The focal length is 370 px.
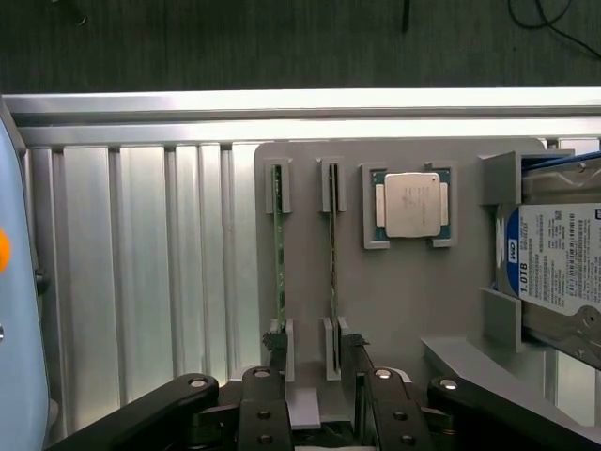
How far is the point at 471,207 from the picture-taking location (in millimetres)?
262

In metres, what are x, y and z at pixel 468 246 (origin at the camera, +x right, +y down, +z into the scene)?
(0.120, 0.012, 0.263)

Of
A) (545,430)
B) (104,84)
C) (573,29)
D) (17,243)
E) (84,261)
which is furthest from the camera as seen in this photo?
(573,29)

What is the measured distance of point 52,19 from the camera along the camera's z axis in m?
1.07

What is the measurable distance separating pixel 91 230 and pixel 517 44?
133.3 centimetres

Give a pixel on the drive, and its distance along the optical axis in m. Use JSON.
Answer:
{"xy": [554, 269], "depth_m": 0.201}

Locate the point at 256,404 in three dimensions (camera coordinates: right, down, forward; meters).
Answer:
(-0.010, 0.042, 0.088)

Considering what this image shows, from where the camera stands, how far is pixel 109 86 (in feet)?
3.53

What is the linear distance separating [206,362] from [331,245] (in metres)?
0.13

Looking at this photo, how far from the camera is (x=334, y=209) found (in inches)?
9.12

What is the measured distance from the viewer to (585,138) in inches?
10.70

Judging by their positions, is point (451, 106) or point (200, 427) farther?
point (451, 106)

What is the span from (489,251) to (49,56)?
1.29 metres

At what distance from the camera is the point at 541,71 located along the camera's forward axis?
1.14m

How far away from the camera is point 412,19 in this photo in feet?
3.66

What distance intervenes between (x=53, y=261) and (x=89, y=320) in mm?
49

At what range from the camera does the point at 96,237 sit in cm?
26.2

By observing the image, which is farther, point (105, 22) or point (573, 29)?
point (573, 29)
